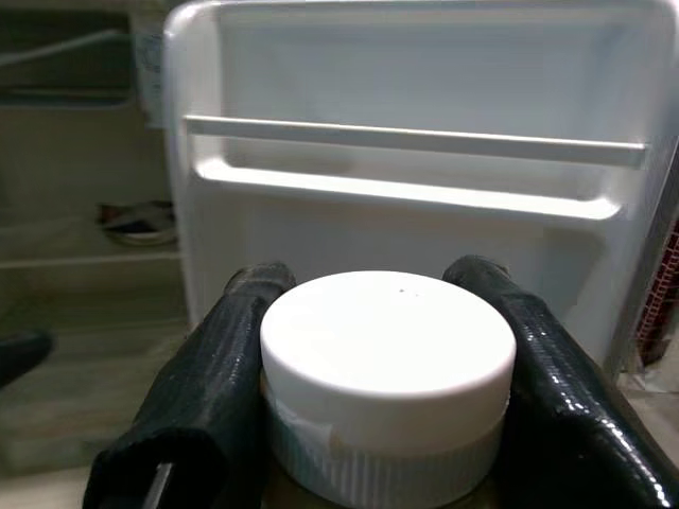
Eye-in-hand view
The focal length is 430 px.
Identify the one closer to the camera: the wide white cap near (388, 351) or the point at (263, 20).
wide white cap near (388, 351)
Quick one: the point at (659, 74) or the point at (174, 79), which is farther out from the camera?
point at (174, 79)
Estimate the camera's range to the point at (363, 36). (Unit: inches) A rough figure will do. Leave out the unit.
13
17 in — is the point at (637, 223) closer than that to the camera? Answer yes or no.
Yes
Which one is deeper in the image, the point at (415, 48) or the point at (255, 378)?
point at (415, 48)
